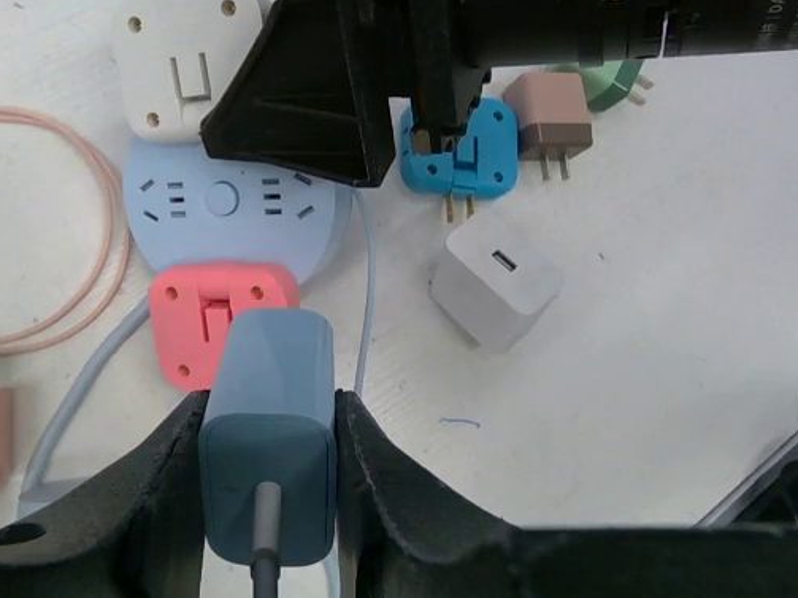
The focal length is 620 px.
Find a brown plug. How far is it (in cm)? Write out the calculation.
Location: (551, 116)
Edges: (519, 133), (591, 115)
Apparent span = √((591 − 519)² + (133 − 115)²) = 74 px
Real span ≈ 4.3 cm
Depth = focal length × real span ÷ apparent span = 620 × 4.3 ÷ 74 = 36.0 cm
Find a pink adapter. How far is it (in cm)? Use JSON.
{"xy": [208, 306], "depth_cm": 27.4}
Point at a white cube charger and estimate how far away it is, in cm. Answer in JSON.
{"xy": [495, 278], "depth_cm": 28.5}
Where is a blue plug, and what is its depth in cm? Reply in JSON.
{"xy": [267, 467], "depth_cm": 12.0}
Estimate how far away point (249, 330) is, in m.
0.149
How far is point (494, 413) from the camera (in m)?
0.344
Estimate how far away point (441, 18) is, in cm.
16.7
